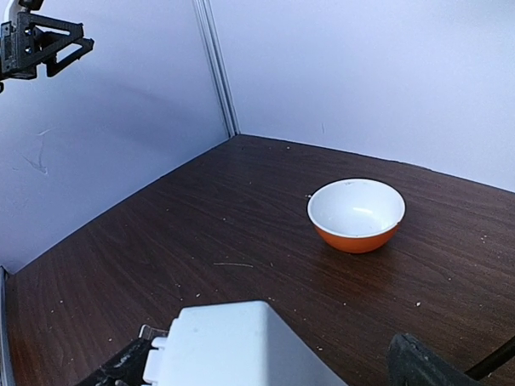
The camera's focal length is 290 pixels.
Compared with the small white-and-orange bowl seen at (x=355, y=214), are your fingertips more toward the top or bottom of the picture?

bottom

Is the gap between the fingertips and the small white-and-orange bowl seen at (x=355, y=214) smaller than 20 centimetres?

no

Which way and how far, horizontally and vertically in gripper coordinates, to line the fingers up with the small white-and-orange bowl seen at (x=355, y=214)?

11.5 centimetres right; 7.5 centimetres down

